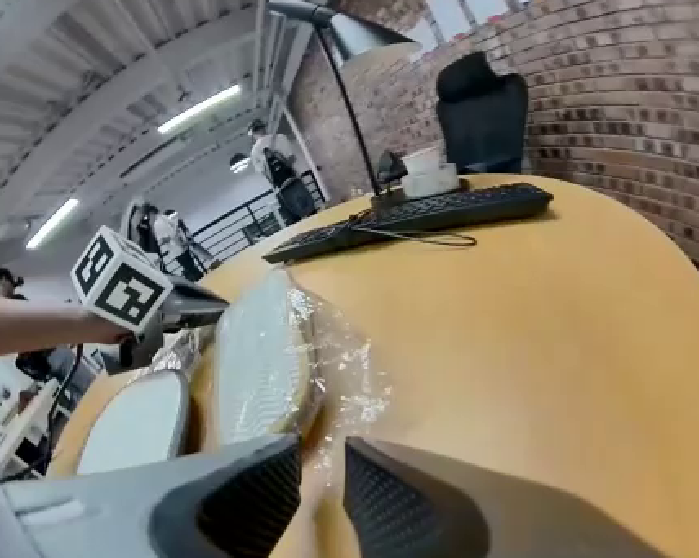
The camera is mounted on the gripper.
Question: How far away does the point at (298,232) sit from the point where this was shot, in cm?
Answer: Around 70.1 cm

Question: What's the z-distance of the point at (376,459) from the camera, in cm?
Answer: Around 7.7 cm

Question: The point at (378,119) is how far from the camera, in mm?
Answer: Around 2375 mm

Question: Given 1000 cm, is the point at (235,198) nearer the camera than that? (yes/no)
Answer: Yes

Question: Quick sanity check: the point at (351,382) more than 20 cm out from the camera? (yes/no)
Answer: No

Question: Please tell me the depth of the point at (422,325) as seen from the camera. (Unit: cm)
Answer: Around 18.1 cm

